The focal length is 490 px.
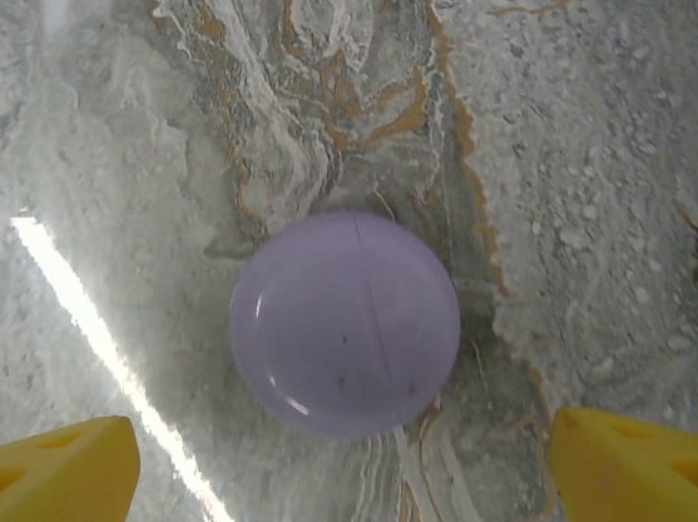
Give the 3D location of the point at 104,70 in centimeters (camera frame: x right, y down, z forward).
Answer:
(-5.6, -4.4, 10.9)

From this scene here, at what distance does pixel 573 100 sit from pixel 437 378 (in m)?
0.07

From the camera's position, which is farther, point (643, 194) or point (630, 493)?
point (643, 194)

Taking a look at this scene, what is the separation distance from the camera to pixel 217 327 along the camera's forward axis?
11.8cm

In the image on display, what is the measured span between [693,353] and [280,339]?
4.03 inches

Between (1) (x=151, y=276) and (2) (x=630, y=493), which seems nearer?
(2) (x=630, y=493)

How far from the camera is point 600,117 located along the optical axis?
0.374 feet

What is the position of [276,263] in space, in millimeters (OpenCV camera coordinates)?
(-15, 0, 102)

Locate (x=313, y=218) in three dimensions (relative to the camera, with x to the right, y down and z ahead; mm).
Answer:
(-8, -9, 105)

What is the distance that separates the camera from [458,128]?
0.371 feet

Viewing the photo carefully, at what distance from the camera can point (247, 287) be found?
10.5 cm

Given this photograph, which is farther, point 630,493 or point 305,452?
point 305,452

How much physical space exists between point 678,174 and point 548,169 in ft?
0.10

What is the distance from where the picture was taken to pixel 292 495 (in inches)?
4.90

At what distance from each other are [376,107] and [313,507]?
0.329 feet

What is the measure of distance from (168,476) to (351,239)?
78 mm

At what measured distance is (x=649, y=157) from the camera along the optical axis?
116 mm

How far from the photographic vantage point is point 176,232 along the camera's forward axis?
114 millimetres

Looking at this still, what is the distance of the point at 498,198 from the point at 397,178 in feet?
0.08

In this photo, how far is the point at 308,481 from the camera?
4.89 inches

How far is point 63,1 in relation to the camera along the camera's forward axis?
0.11 metres
